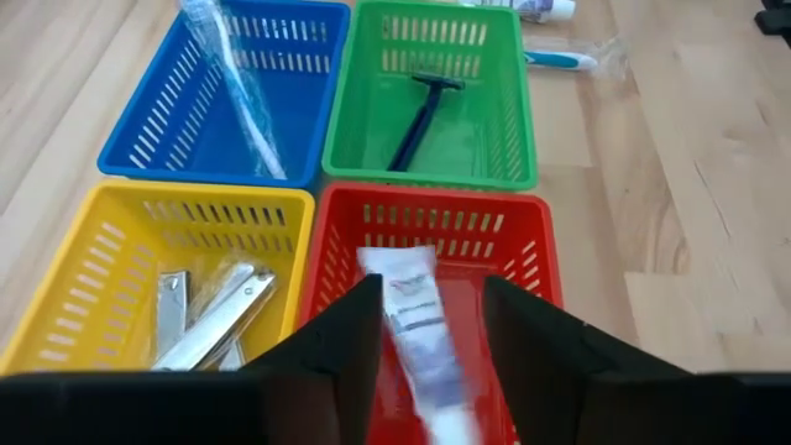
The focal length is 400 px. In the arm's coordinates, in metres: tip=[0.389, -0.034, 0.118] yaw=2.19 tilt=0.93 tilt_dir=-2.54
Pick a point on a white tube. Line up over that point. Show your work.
White tube: at (414, 324)
Where the gripper would land: (413, 386)
Gap right in the picture ≈ -0.001 m
Gap up in the picture ≈ 0.019 m
Picture right, in the arm's axes = (cos(yaw), sin(yaw)) = (cos(2.19), sin(2.19)) = (-0.580, 0.814)
Picture up, in the arm's axes = (-sin(yaw), cos(yaw)) = (-0.814, -0.580)
Move = gap right * picture right + gap up * picture up = -0.001 * (-0.580, 0.814) + 0.019 * (-0.814, -0.580) = (-0.015, -0.012) m
New position = tip + move = (0.389, -0.034) + (-0.015, -0.012) = (0.374, -0.046) m
Length of the move = sqrt((-0.015)^2 + (-0.012)^2) = 0.019 m
Lined up already (within 0.02 m)? 0.019 < 0.02, so yes
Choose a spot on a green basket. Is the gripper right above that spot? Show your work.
Green basket: at (507, 136)
Where the gripper would land: (413, 386)
Gap right in the picture ≈ 0.059 m
Gap up in the picture ≈ 0.140 m
Picture right, in the arm's axes = (cos(yaw), sin(yaw)) = (cos(2.19), sin(2.19)) = (-0.580, 0.814)
Picture up, in the arm's axes = (-sin(yaw), cos(yaw)) = (-0.814, -0.580)
Move = gap right * picture right + gap up * picture up = 0.059 * (-0.580, 0.814) + 0.140 * (-0.814, -0.580) = (-0.148, -0.033) m
New position = tip + move = (0.389, -0.034) + (-0.148, -0.033) = (0.241, -0.067) m
Length of the move = sqrt((-0.148)^2 + (-0.033)^2) = 0.152 m
Lined up (within 0.02 m)? 0.152 >= 0.02, so no
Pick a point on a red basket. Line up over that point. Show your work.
Red basket: at (519, 247)
Where the gripper would land: (413, 386)
Gap right in the picture ≈ 0.056 m
Gap up in the picture ≈ 0.062 m
Picture right, in the arm's axes = (cos(yaw), sin(yaw)) = (cos(2.19), sin(2.19)) = (-0.580, 0.814)
Picture up, in the arm's axes = (-sin(yaw), cos(yaw)) = (-0.814, -0.580)
Move = gap right * picture right + gap up * picture up = 0.056 * (-0.580, 0.814) + 0.062 * (-0.814, -0.580) = (-0.083, 0.010) m
New position = tip + move = (0.389, -0.034) + (-0.083, 0.010) = (0.306, -0.024) m
Length of the move = sqrt((-0.083)^2 + 0.010^2) = 0.084 m
Lined up already (within 0.02 m)? 0.084 >= 0.02, so no
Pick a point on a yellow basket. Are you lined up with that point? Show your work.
Yellow basket: at (118, 267)
Where the gripper would land: (413, 386)
Gap right in the picture ≈ -0.154 m
Gap up in the picture ≈ 0.051 m
Picture right, in the arm's axes = (cos(yaw), sin(yaw)) = (cos(2.19), sin(2.19)) = (-0.580, 0.814)
Picture up, in the arm's axes = (-sin(yaw), cos(yaw)) = (-0.814, -0.580)
Move = gap right * picture right + gap up * picture up = -0.154 * (-0.580, 0.814) + 0.051 * (-0.814, -0.580) = (0.048, -0.155) m
New position = tip + move = (0.389, -0.034) + (0.048, -0.155) = (0.437, -0.189) m
Length of the move = sqrt(0.048^2 + (-0.155)^2) = 0.162 m
Lined up (within 0.02 m)? 0.162 >= 0.02, so no
